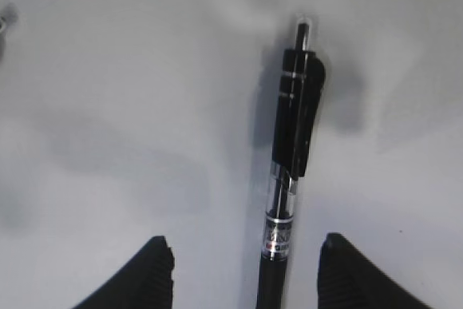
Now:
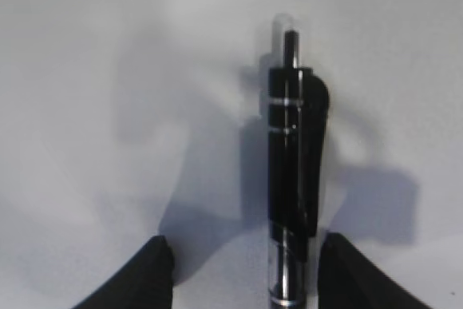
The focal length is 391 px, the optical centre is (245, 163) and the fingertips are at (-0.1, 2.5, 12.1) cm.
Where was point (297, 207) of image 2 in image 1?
[293, 151]
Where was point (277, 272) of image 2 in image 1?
[273, 199]
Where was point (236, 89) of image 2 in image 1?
[258, 62]
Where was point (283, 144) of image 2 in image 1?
[288, 105]
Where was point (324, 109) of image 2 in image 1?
[321, 83]
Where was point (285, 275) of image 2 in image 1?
[279, 201]
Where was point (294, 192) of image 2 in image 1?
[292, 140]
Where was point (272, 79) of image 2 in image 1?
[286, 57]
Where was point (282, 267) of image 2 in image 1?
[277, 195]
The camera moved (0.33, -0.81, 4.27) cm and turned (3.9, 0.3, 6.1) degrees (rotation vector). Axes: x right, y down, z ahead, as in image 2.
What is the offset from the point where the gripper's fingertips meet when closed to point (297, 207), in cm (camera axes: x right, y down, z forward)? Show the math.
In image 1: (293, 151)
Lens distortion: small
Corrected for the turn = (293, 151) rotated by (-3.9, -0.3, -6.1) degrees = (291, 173)
Parallax in y = 173 − 207 = -34 px
Pixels from centre = 173 − 163 = 10 px
Depth = (focal length × move down − pixels from centre × move ahead) / parallax = (391 × (-0.81) − 10 × 4.27) / (-34) = (-316.71 − 42.7) / (-34) = -359.41 / (-34) = 10.6 cm
Right of the camera = (x − centre x) × depth / focal length = (297 − 245) × 10.6 / 391 = 1.4 cm
Down from the camera = (y − centre y) × depth / focal length = (207 − 163) × 10.6 / 391 = 1.2 cm
From the fingertips = (right, down, depth) − fingertips = (1.4, 1.2, 10.6) − (-0.1, 2.5, 12.1) = (1.5, -1.3, -1.5) cm
Would closing now pinch that exact spot? no
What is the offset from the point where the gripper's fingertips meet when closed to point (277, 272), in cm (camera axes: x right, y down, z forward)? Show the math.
In image 1: (273, 199)
Lens distortion: small
Corrected for the turn = (273, 199) rotated by (-3.9, -0.3, -6.1) degrees = (276, 223)
Parallax in y = 223 − 272 = -49 px
Pixels from centre = 223 − 163 = 60 px
Depth = (focal length × move down − pixels from centre × move ahead) / parallax = (391 × (-0.81) − 60 × 4.27) / (-49) = (-316.71 − 256.2) / (-49) = -572.91 / (-49) = 11.7 cm
Right of the camera = (x − centre x) × depth / focal length = (277 − 245) × 11.7 / 391 = 1.0 cm
Down from the camera = (y − centre y) × depth / focal length = (272 − 163) × 11.7 / 391 = 3.3 cm
From the fingertips = (right, down, depth) − fingertips = (1.0, 3.3, 11.7) − (-0.1, 2.5, 12.1) = (1.1, 0.8, -0.4) cm
Would closing now pinch that exact spot? yes
